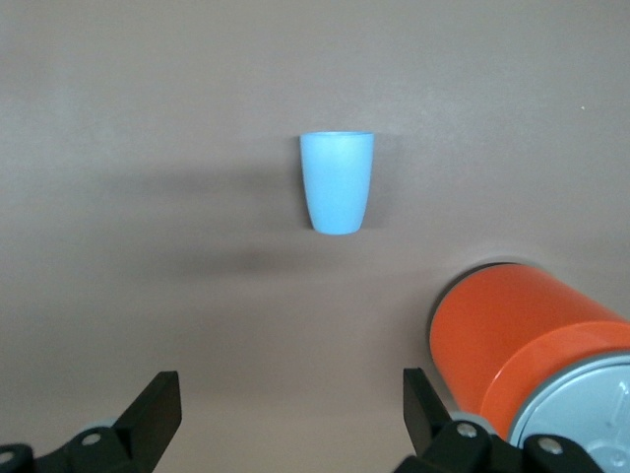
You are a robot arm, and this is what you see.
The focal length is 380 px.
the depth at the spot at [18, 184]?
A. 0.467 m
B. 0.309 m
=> A
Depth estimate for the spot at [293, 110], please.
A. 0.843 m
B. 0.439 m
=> B
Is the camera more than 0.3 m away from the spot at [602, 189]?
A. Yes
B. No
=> A
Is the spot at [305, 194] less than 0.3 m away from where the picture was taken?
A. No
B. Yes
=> A
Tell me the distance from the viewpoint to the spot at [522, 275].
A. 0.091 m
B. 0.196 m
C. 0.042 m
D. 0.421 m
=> D
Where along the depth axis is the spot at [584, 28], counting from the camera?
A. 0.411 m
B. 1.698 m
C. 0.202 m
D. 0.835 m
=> A
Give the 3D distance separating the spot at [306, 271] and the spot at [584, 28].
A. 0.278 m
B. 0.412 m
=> B
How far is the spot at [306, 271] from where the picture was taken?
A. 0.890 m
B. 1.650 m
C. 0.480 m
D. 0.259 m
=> C
